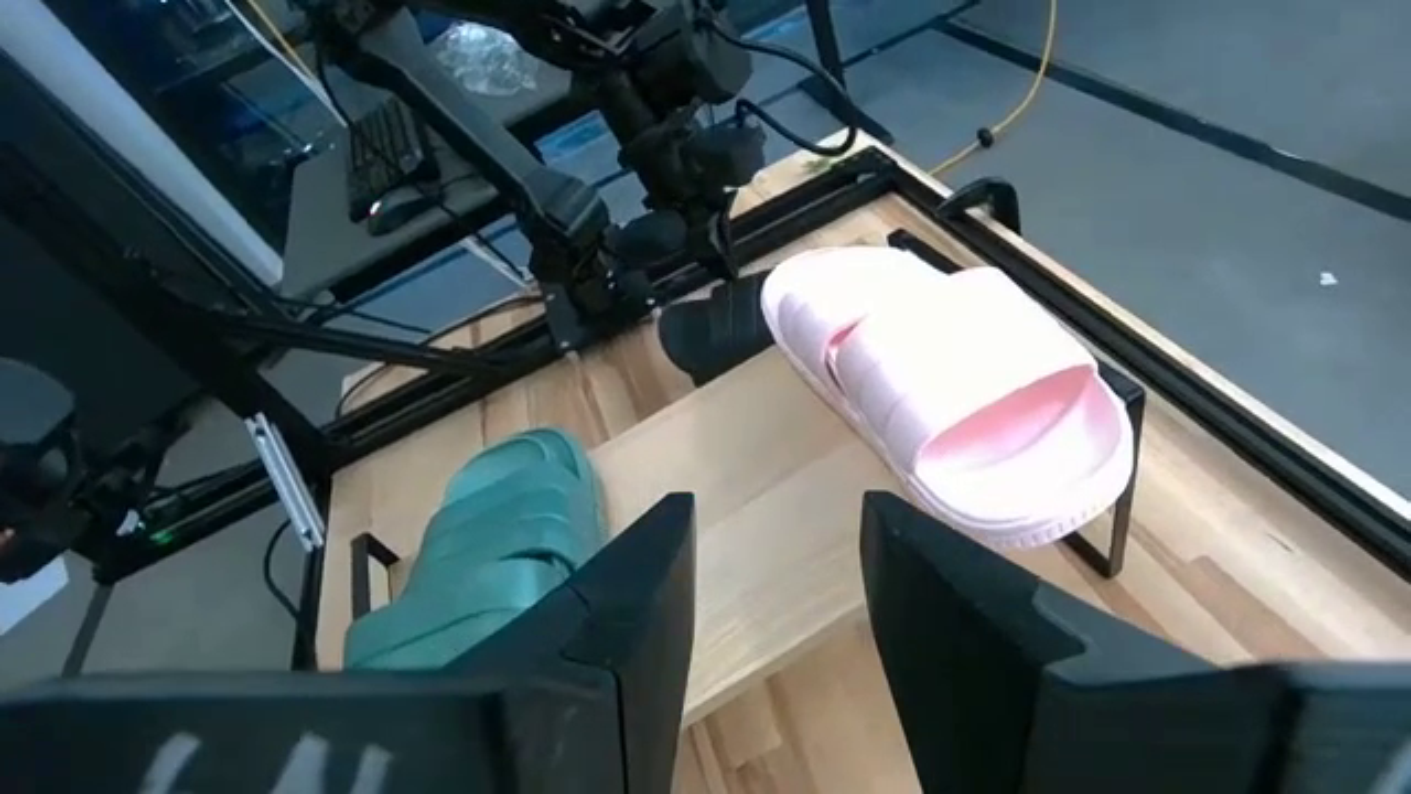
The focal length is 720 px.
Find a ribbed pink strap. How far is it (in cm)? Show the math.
Pixel: (962, 340)
Edges: (856, 405), (1039, 308)
Apparent size = √((1039 − 856)² + (405 − 308)²) = 207 px
Physical size ≈ 9.4 cm
Depth = focal length × physical size / apparent size = 720 × 9.4 / 207 = 32.7 cm
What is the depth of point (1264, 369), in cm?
155.8
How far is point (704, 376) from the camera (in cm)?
68.0
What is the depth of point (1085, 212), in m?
2.09
